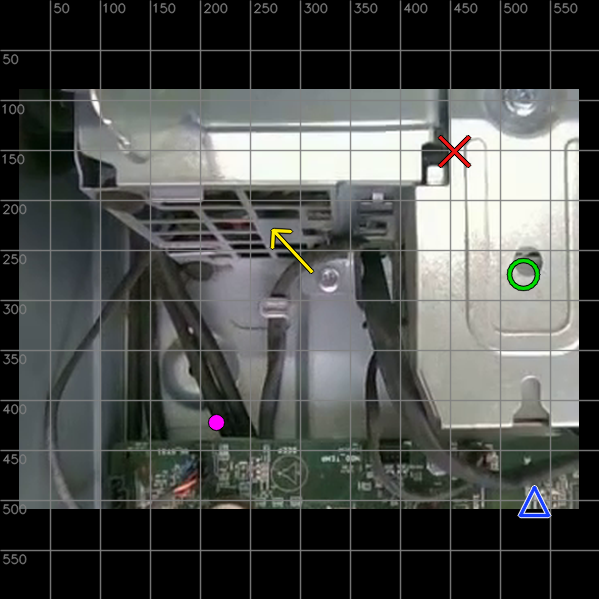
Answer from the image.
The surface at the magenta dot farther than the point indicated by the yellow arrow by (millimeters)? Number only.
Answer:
38
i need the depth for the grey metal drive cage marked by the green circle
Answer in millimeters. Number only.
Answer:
138
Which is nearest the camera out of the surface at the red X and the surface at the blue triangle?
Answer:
surface at the red X
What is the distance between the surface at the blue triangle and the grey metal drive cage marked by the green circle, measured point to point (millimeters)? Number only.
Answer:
108
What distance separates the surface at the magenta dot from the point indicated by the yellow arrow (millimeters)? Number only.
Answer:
77
